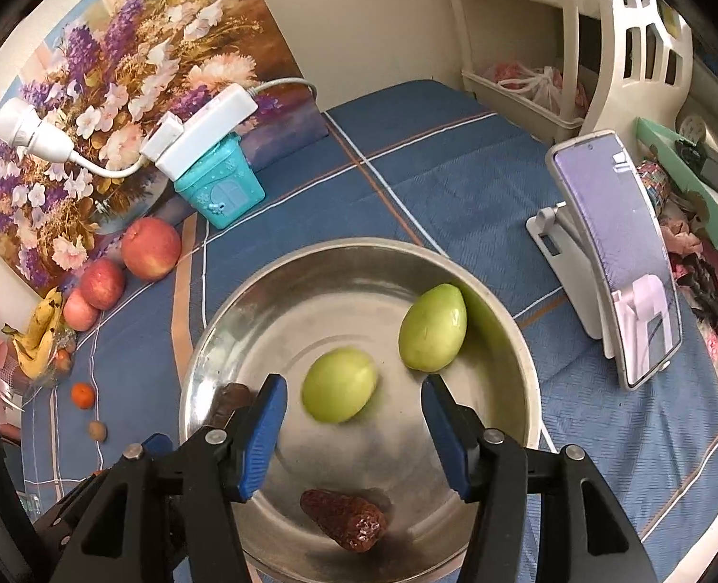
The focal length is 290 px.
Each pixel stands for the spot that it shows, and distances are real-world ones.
Measured point to point, the point at (283,146) and the point at (593,295) are 36 centimeters apart.
Measured point to point, the point at (476,337) and the date at (348,519) are 13 centimeters apart.
Measured point to point, the point at (539,233) and the point at (231,301) are 25 centimeters apart.
Measured point to point, the point at (222,176) and the point at (199,272) are 10 centimeters apart.
